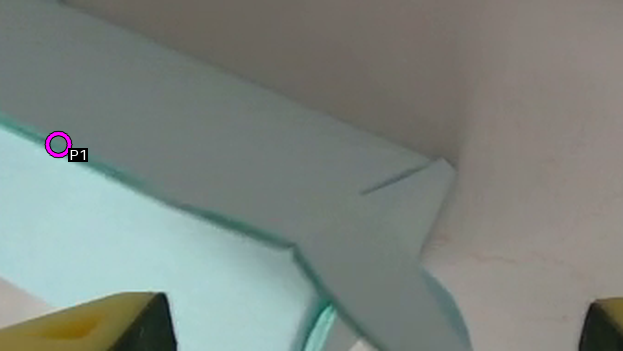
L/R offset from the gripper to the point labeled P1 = Left by 57 millimetres
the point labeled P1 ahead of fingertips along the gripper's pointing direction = 39 millimetres
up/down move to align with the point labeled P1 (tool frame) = Up by 3 millimetres
